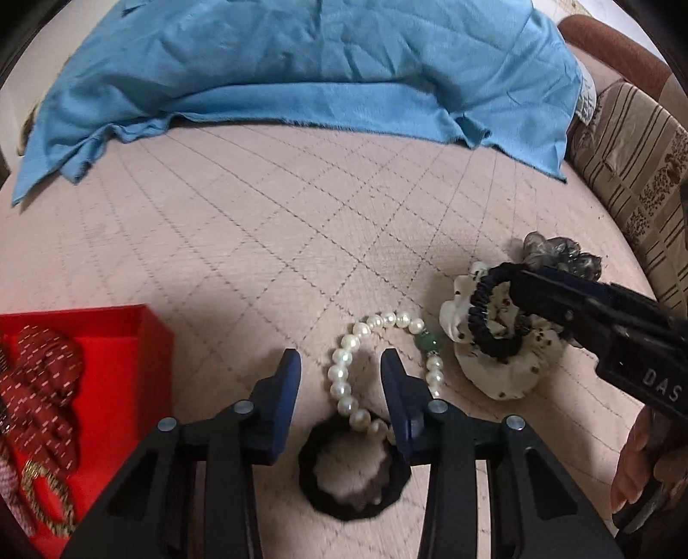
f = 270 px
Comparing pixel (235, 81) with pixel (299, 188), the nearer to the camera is pixel (299, 188).
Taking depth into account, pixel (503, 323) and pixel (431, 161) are 19 centimeters apart.
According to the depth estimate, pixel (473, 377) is 13 centimeters from the camera.
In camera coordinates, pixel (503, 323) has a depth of 14 centimeters.
